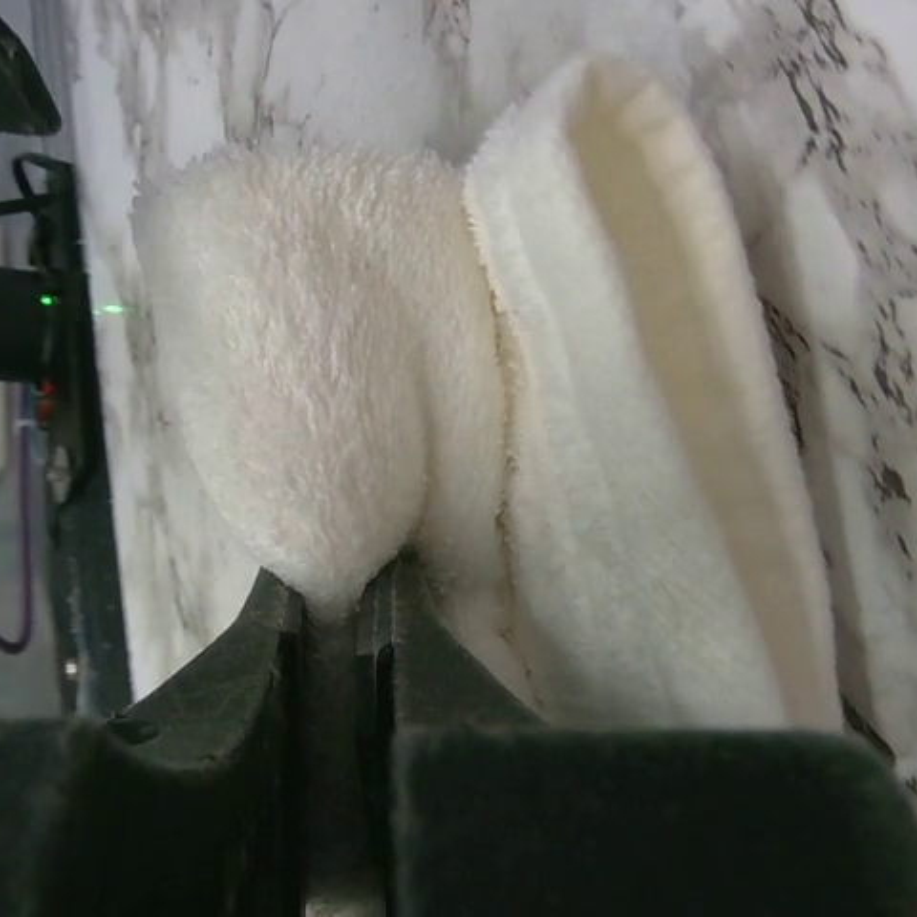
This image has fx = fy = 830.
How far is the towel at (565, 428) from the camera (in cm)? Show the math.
True size ≈ 8.1 cm
Edges: (220, 515), (773, 377)
Size in the image = √((773 − 220)² + (515 − 377)²) = 570 px
Distance = focal length × true size ÷ size in the image = 830 × 8.1 ÷ 570 = 11.8 cm
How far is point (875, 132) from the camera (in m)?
0.106
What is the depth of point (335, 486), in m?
0.123
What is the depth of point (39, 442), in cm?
50.3
